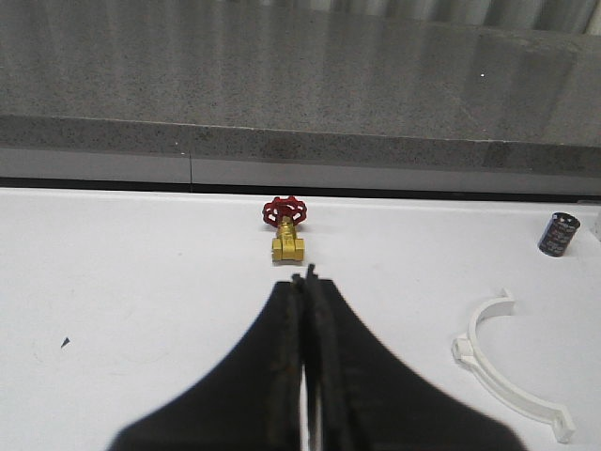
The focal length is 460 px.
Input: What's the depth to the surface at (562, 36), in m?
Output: Maybe 1.139 m.
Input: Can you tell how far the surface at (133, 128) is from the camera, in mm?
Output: Close to 531 mm.
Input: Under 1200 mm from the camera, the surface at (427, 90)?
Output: yes
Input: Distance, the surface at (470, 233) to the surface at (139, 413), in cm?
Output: Roughly 42.6 cm in a straight line.
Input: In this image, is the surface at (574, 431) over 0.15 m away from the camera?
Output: yes
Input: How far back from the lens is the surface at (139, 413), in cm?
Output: The camera is 35.0 cm from the surface at (139, 413).
